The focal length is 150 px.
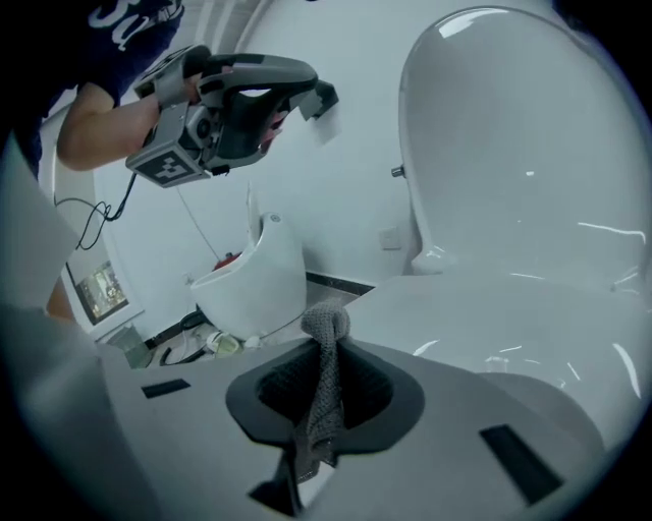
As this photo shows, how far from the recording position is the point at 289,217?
3.785 ft

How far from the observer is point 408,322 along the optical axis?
0.410ft

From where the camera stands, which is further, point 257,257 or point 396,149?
point 257,257

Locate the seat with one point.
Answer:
(489, 316)

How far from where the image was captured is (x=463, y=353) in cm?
9.0

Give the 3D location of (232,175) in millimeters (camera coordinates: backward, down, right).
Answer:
(-1152, -780, -869)

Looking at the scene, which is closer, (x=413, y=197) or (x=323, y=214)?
(x=413, y=197)

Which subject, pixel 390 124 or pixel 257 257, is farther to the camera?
pixel 257 257

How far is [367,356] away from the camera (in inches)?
2.99

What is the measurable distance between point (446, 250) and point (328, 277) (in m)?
0.951

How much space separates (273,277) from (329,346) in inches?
28.19

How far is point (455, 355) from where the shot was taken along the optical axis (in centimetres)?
9.1

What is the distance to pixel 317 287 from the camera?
1.185 meters

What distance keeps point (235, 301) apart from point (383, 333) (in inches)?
29.53

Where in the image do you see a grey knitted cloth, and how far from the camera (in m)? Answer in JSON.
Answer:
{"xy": [328, 323], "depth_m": 0.100}

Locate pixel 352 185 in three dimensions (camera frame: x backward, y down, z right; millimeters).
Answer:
(-683, -362, 110)

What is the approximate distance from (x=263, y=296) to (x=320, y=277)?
0.530 meters

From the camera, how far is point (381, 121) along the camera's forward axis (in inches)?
18.22

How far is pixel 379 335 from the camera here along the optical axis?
0.405 feet
